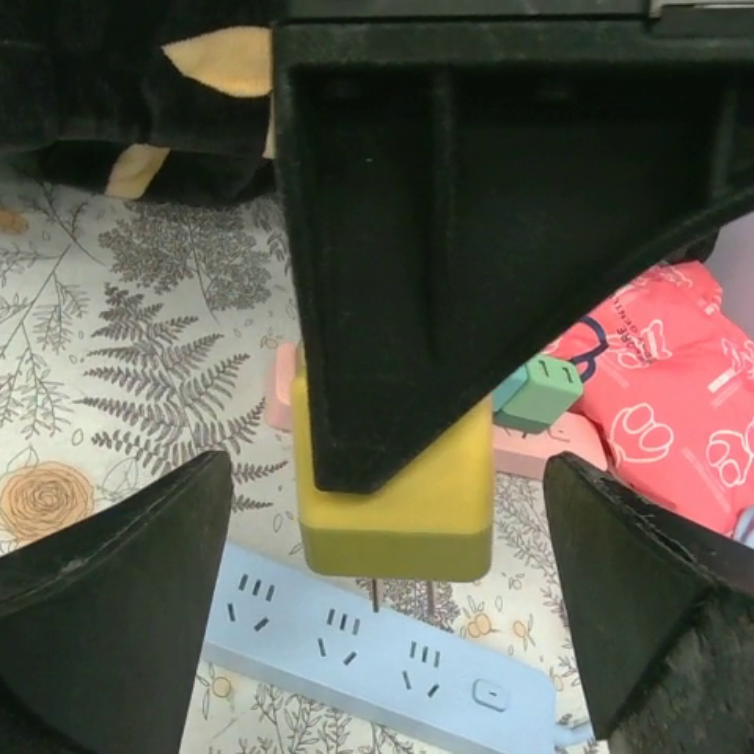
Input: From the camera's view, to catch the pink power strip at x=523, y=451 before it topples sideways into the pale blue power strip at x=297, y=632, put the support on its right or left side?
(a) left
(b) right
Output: (a)
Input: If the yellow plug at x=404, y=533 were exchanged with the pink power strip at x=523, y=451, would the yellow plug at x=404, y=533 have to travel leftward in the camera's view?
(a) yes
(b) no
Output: (b)
